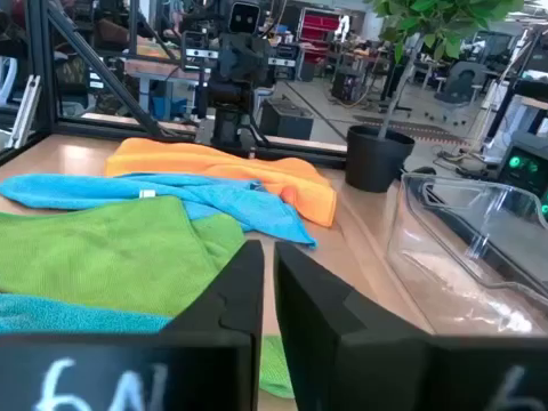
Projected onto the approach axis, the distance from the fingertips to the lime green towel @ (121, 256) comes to 27 cm.
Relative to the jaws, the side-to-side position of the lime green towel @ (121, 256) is 13 cm left.
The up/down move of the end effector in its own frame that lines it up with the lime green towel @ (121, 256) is 14 cm down.
